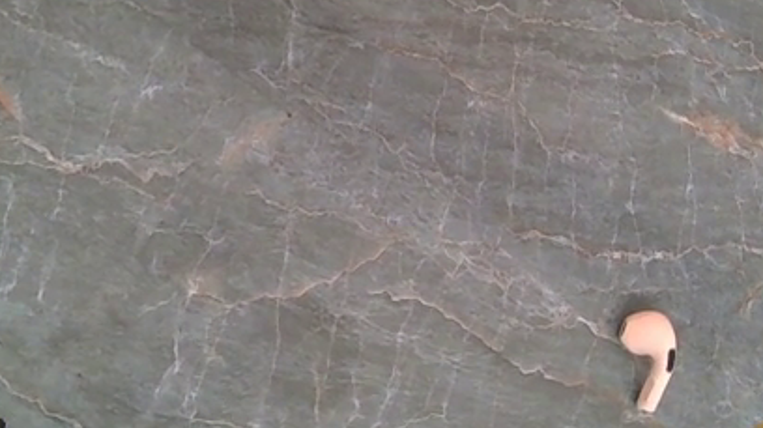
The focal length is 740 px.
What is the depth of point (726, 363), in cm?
25.3
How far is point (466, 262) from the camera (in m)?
0.234
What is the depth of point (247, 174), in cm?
22.0
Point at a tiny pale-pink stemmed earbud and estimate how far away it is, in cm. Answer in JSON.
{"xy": [647, 335], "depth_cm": 23.6}
